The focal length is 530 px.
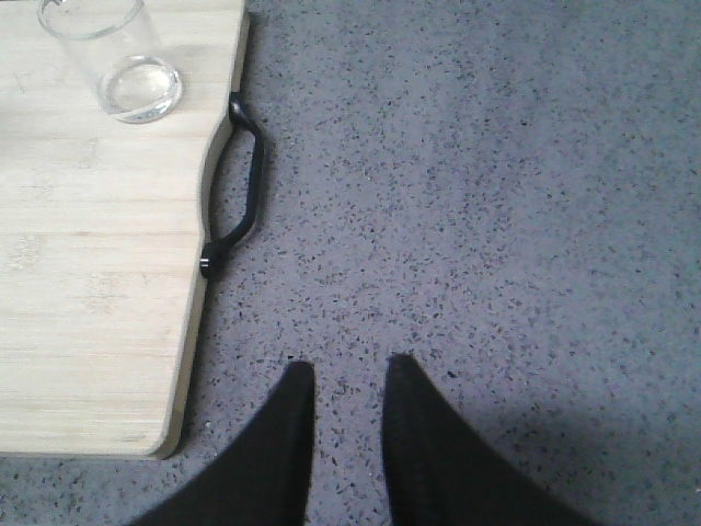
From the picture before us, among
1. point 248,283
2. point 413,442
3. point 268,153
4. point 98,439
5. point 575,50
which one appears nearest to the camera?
point 413,442

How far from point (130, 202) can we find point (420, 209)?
146 millimetres

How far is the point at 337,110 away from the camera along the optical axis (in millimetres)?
316

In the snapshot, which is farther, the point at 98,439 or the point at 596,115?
the point at 596,115

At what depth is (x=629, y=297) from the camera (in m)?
0.252

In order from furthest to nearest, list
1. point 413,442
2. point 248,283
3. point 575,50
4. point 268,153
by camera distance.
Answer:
point 575,50
point 268,153
point 248,283
point 413,442

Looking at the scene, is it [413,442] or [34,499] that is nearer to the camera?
[413,442]

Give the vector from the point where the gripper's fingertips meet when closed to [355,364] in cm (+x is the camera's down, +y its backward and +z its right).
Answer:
(1.9, -12.5, 0.0)

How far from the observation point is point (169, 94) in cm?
30.1

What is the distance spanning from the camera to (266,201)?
0.944ft

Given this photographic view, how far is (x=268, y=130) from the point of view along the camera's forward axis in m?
0.311

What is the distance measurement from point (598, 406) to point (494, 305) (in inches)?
2.36

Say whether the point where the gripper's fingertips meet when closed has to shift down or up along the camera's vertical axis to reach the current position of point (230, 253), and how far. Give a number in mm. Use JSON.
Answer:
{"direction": "up", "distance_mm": 31}

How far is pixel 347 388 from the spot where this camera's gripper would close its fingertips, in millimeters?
123

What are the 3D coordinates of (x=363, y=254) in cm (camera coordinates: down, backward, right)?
(0.2, -26.9, 0.4)

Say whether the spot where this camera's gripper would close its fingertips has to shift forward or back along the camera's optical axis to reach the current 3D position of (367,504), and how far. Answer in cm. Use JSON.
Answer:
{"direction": "forward", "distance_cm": 9.8}

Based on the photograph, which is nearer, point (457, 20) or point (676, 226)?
point (676, 226)

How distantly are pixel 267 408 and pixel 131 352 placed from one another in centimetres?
16.2

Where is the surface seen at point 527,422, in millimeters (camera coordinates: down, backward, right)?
(72, -227, 73)

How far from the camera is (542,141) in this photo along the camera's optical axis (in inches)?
11.72

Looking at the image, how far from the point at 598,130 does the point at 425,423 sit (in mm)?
264

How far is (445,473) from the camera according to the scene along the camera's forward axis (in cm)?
7.2

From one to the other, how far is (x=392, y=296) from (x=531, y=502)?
19.2 cm

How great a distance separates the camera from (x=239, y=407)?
0.235 meters

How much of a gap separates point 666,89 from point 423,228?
0.557 feet

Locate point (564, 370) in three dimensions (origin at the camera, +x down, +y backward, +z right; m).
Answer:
(0.052, -0.237, 0.092)

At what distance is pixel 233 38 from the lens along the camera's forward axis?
0.323 metres
